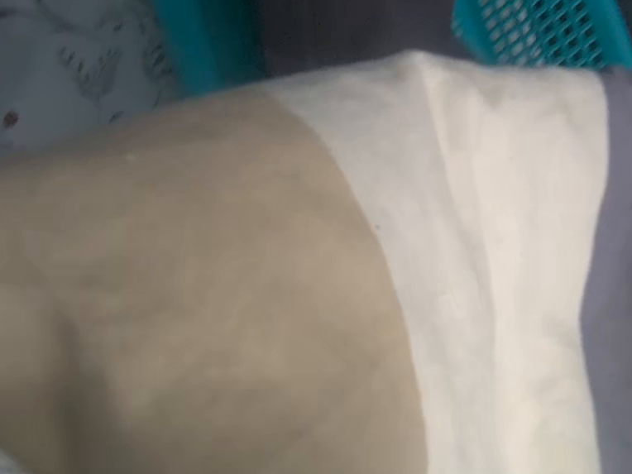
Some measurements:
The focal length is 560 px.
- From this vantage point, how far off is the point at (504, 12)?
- 46.9 cm
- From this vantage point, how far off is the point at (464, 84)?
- 15.5 cm
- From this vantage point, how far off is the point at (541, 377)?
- 16.6 cm
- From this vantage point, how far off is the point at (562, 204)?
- 16.3 cm
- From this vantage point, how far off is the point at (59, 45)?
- 32.1 cm
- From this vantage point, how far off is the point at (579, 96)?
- 16.9 cm
